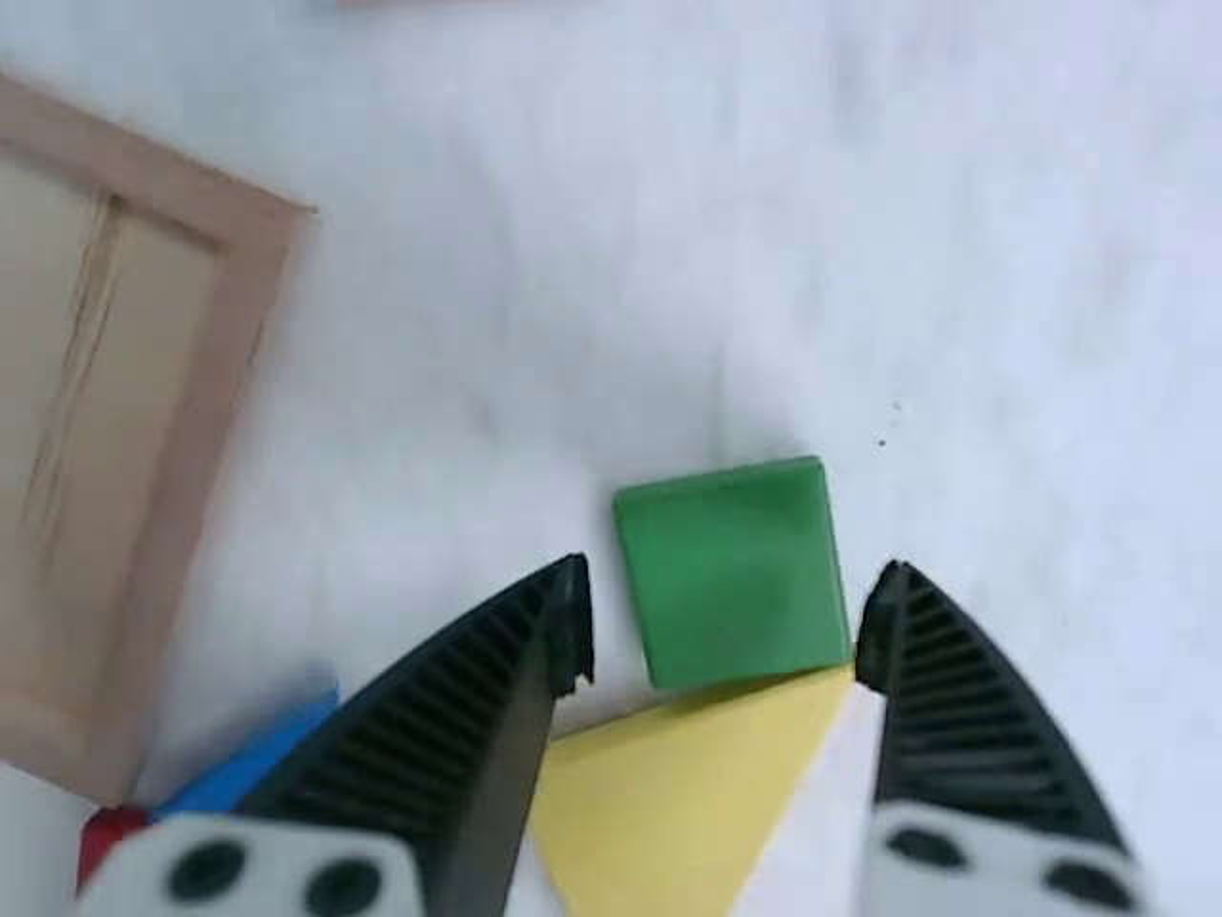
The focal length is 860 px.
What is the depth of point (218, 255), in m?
0.151
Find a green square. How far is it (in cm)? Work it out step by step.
Location: (736, 570)
Opposite edges: (715, 472), (752, 681)
Span in the image = sqrt((752 - 715)**2 + (681 - 472)**2) = 212 px
True span ~ 3.9 cm
Distance = focal length * true span / span in the image = 860 * 3.9 / 212 = 15.8 cm
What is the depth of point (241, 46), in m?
0.143
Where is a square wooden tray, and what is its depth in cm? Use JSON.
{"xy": [113, 383], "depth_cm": 15.8}
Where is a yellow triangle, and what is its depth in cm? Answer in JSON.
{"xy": [671, 774], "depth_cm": 15.9}
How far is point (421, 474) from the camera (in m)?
0.157
